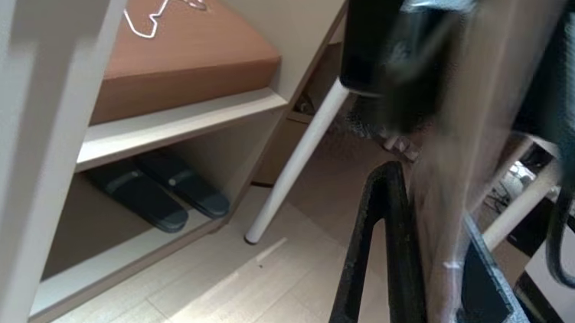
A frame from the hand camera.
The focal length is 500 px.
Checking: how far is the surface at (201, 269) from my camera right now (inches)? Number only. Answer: 48.4
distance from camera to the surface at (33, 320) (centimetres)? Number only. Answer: 91.8
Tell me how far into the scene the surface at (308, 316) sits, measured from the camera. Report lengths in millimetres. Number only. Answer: 1241
